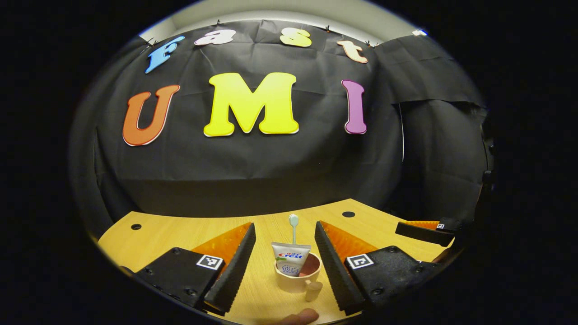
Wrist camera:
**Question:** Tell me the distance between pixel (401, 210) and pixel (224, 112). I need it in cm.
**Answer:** 117.0cm

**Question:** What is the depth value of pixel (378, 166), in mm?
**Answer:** 689mm

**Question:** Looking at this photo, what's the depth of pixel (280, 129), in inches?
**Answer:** 19.6in

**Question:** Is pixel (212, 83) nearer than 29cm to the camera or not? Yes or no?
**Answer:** no

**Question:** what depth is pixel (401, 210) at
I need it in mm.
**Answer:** 712mm

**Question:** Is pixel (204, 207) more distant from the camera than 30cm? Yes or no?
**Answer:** yes

